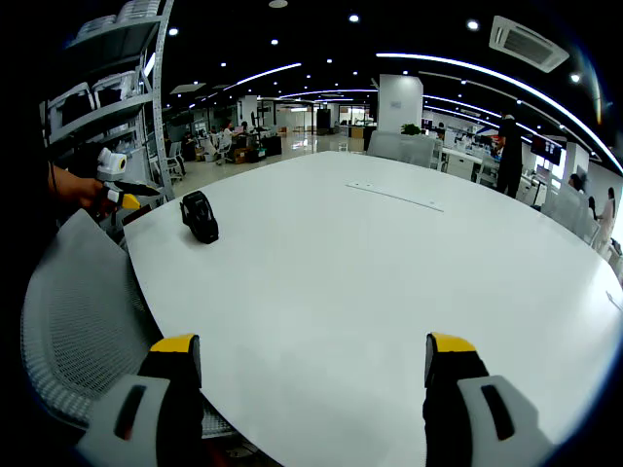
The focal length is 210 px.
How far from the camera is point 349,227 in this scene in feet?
1.314

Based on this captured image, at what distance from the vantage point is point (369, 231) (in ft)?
1.278

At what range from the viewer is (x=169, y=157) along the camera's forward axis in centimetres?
324.2

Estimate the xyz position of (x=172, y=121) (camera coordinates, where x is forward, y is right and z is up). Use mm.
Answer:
(4388, -4360, 3671)

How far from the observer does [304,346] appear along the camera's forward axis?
0.636 ft

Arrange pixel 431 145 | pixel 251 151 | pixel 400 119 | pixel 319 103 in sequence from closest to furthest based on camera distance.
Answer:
pixel 431 145 < pixel 251 151 < pixel 400 119 < pixel 319 103

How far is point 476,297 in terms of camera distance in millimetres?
232

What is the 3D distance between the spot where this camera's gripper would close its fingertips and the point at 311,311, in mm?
111

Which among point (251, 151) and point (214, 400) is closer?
point (214, 400)

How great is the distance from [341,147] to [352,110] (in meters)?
1.928

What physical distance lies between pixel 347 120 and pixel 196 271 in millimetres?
6495

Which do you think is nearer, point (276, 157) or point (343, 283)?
point (343, 283)

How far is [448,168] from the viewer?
2.490 metres

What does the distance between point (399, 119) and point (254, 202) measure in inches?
235.41

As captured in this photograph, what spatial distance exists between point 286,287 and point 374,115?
6.529 m

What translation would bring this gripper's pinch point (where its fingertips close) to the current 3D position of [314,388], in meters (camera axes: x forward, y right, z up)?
(0.029, -0.004, -0.075)

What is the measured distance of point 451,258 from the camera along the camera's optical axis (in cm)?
31.3

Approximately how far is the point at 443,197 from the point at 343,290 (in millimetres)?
533

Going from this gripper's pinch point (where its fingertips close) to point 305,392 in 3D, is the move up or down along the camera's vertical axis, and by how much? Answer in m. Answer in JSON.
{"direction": "down", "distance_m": 0.077}

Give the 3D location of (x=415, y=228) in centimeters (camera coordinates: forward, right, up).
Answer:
(40.1, 21.3, 2.7)

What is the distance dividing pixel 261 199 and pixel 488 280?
21.43 inches

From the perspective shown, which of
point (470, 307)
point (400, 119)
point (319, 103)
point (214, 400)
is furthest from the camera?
point (319, 103)

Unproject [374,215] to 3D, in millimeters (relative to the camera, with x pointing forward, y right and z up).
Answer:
(445, 133, 56)

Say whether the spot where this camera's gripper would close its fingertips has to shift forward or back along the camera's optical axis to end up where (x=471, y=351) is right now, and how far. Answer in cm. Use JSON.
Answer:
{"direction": "back", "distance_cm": 6.8}

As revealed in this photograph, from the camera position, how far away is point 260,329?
0.210 m

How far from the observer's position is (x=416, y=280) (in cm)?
27.2

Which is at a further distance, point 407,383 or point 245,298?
point 245,298
